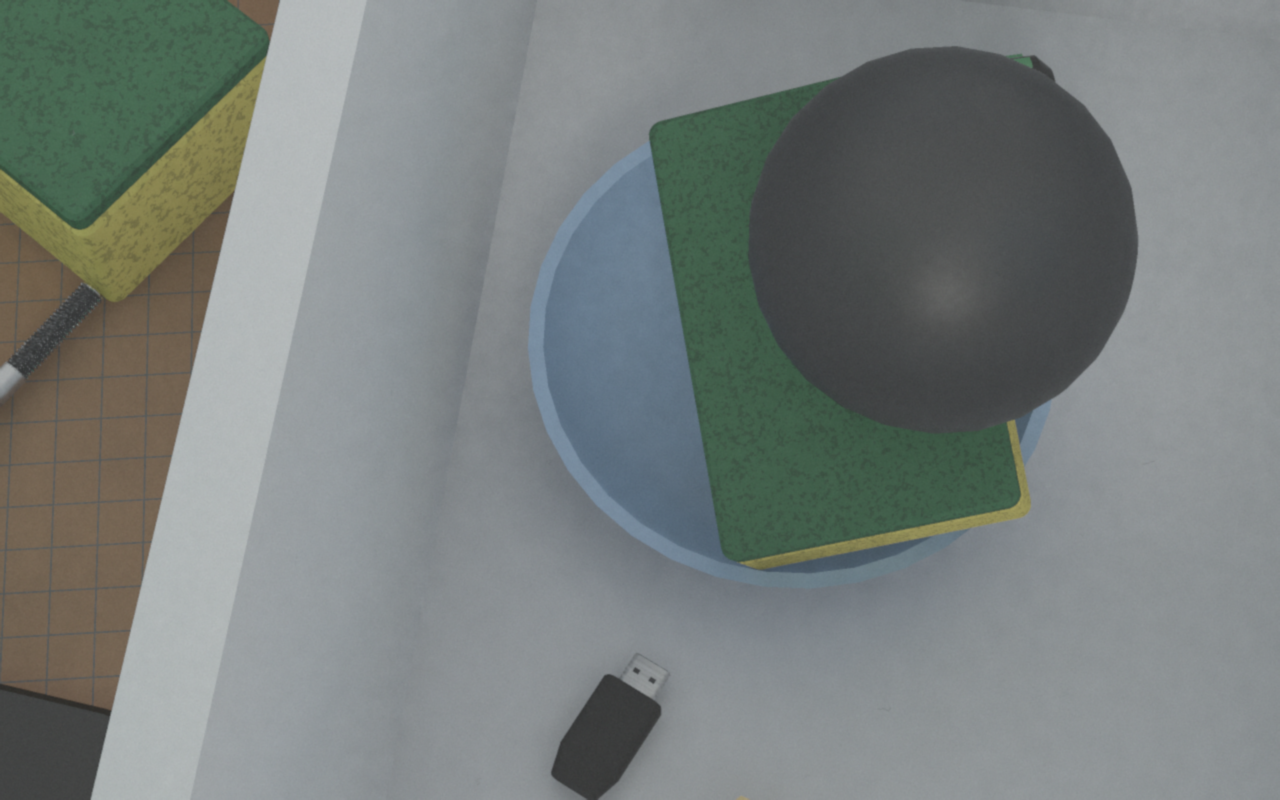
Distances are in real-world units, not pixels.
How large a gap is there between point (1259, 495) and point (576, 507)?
13.9cm

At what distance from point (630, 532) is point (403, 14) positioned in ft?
0.41

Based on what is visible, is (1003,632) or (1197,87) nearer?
(1003,632)

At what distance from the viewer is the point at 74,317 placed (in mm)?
506

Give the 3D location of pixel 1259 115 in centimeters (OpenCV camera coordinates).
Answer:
(13.5, -6.2, 52.6)

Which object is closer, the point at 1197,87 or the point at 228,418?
the point at 228,418

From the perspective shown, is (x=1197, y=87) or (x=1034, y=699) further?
(x=1197, y=87)

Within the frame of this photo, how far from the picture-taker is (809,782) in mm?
470

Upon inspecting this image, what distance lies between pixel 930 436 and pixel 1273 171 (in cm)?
13.1

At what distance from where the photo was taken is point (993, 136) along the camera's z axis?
38.0 cm

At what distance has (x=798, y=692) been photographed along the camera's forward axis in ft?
1.56

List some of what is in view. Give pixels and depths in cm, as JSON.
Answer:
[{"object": "bolt", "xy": [46, 339], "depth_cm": 50.3}]

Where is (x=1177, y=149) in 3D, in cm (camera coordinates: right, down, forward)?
(11.6, -5.4, 52.3)

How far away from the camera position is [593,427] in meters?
0.48

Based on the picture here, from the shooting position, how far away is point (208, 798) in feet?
1.02

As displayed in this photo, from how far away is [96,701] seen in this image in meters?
0.48

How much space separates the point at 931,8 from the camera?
537mm

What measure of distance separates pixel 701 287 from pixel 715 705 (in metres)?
0.09
